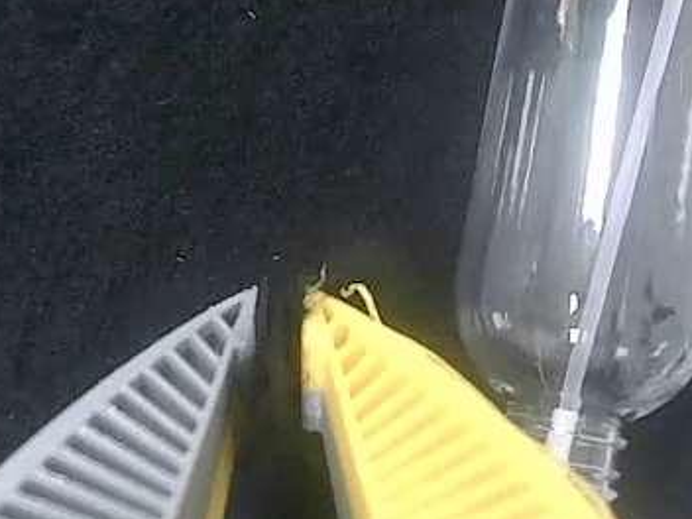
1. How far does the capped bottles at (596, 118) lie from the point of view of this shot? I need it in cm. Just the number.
14.4
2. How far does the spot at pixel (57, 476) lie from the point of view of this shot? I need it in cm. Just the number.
9.6
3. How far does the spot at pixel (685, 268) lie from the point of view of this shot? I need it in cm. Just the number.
14.4
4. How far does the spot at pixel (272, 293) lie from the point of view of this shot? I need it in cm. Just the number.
16.2
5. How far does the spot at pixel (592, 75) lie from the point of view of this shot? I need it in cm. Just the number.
14.6
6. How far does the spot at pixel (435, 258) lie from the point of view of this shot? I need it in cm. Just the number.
16.9
